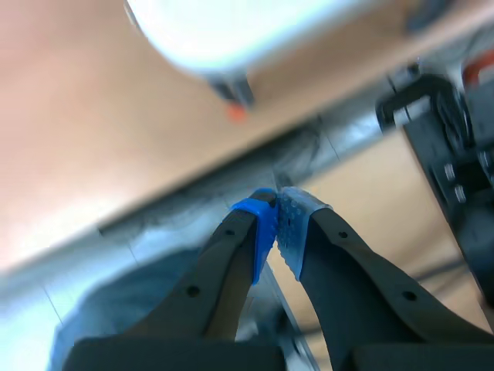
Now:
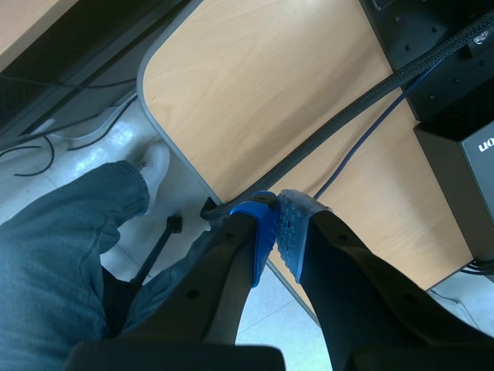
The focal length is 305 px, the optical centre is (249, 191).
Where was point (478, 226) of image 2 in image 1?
out of view
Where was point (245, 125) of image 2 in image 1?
hidden
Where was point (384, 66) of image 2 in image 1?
[454, 248]
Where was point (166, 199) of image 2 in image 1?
hidden
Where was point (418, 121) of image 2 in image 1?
[485, 299]
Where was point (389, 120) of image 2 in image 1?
[457, 293]
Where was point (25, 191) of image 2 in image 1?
[109, 255]
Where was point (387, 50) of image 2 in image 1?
[458, 238]
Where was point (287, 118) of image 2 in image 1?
hidden
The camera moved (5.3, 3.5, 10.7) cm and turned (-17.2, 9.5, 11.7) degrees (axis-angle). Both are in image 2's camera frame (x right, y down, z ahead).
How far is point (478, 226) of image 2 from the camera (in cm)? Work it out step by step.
Same point in image 1: out of view, so can't triangulate
Estimated depth ≈ 34.6 cm
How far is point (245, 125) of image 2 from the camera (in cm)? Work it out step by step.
Same point in image 1: hidden, so can't triangulate
Estimated depth ≈ 33.5 cm
